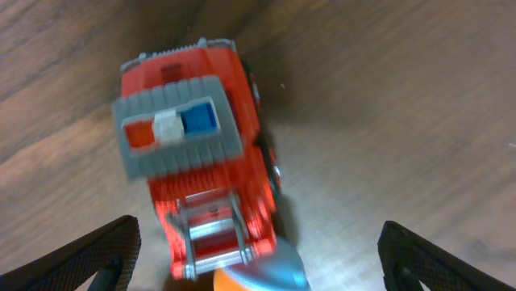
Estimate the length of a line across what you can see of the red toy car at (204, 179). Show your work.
Real span ≈ 9.2 cm
Edge pixels: (170, 51), (227, 265)
Apparent span = √((227 - 170)² + (265 - 51)²) = 221 px
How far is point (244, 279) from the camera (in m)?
0.123
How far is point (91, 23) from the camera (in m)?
0.140
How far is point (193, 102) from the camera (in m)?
0.082
